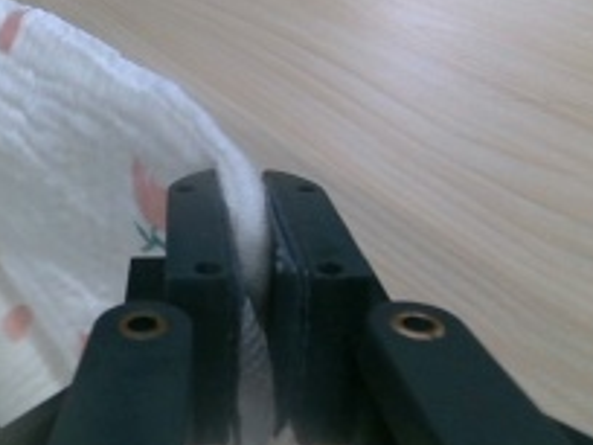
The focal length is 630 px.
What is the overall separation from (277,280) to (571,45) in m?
0.290

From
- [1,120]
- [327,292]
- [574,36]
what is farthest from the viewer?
[574,36]

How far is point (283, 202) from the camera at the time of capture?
3.89 inches

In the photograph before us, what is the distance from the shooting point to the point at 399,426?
6.3 cm

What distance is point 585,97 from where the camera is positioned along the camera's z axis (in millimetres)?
304

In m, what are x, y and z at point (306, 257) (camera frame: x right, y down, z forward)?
(0.001, 0.004, 0.083)

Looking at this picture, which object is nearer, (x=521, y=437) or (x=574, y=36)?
(x=521, y=437)

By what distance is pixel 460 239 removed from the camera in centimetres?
26.0

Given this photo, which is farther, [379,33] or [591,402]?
[379,33]

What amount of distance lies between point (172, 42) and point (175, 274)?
31.0cm

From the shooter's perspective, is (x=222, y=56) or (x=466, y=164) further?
(x=222, y=56)

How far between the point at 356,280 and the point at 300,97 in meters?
0.250

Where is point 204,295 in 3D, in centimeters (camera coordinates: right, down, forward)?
(-1.1, 0.9, 7.5)

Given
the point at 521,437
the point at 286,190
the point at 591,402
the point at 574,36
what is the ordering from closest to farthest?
the point at 521,437
the point at 286,190
the point at 591,402
the point at 574,36

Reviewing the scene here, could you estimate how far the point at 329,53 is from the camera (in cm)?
33.9

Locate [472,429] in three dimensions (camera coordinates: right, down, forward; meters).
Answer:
(0.014, 0.017, 0.058)

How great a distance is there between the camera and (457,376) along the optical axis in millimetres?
65

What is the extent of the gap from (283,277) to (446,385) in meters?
0.028

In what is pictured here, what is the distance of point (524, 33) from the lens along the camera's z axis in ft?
1.105

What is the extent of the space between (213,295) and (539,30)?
0.310 m

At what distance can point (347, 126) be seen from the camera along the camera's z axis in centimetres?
30.3

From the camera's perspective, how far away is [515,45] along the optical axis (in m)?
0.331

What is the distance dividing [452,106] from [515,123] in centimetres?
2.8
